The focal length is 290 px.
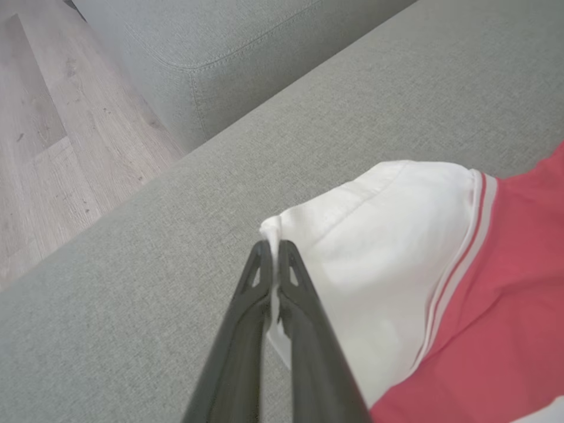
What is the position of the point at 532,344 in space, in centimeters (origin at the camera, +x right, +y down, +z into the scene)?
(13.4, 7.1, 14.7)

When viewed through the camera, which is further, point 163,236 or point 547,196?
point 163,236

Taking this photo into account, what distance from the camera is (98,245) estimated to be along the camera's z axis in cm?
24.6

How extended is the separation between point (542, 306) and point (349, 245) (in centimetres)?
12.6

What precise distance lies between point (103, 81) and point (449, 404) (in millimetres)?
1247

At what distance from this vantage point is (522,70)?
23.8 centimetres

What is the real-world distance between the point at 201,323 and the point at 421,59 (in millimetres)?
295

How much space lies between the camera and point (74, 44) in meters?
1.160

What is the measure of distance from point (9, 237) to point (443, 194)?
101.9 centimetres

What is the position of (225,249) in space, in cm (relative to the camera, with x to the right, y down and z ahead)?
(-4.1, 2.8, 20.8)

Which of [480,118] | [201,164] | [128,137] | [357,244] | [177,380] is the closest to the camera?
[357,244]

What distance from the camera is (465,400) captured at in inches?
5.55

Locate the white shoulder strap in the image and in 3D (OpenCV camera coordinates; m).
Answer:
(386, 235), at (0.046, 0.011, 0.129)

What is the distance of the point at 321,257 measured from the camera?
11.7 centimetres

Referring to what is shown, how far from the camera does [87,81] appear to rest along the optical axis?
101.2 cm

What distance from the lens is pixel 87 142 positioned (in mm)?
861

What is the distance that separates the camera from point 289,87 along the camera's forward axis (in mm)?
307

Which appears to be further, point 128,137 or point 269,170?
point 128,137
